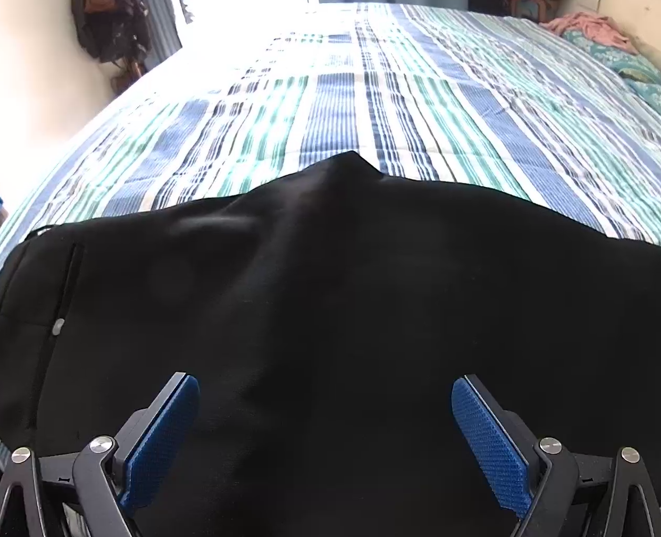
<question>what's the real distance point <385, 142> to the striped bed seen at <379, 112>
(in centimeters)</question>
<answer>7.9</answer>
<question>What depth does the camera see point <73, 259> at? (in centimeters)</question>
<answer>16.6</answer>
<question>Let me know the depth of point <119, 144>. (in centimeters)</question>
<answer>37.1</answer>
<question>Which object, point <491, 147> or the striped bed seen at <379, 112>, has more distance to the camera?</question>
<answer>striped bed seen at <379, 112></answer>
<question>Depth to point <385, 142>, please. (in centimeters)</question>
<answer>28.5</answer>
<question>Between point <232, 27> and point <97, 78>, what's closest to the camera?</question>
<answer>point <232, 27></answer>
